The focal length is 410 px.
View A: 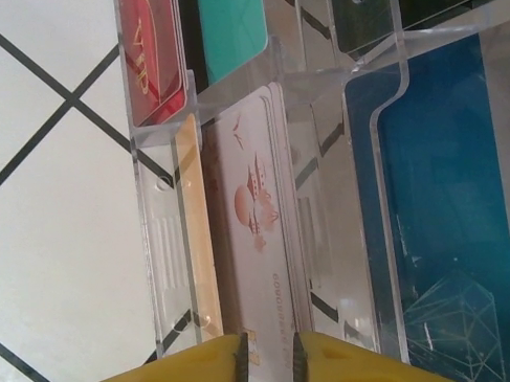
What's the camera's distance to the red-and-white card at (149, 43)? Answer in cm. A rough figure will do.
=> 15 cm
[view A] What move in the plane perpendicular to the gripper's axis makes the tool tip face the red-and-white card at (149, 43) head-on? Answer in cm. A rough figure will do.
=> 4 cm left, then 6 cm up
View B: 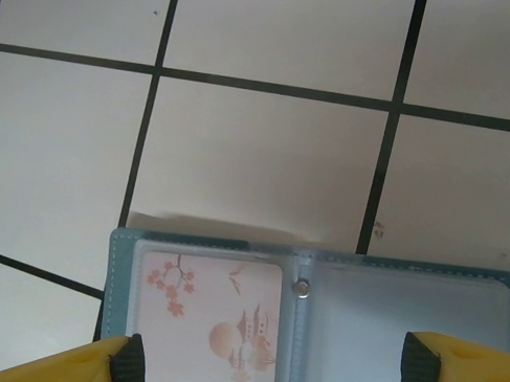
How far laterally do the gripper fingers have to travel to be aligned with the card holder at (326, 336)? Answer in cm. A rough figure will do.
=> 2 cm right
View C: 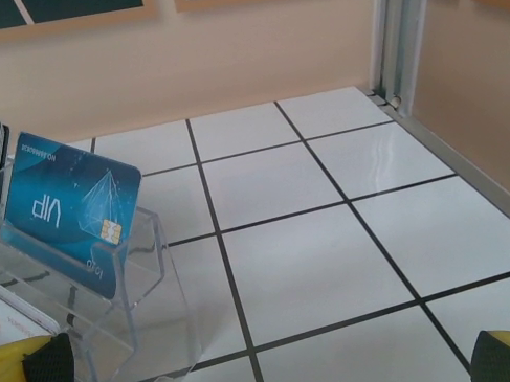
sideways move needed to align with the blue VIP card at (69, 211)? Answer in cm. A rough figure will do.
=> 9 cm left
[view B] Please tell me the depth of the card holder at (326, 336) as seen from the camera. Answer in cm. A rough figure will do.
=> 14 cm
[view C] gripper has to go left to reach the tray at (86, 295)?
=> yes
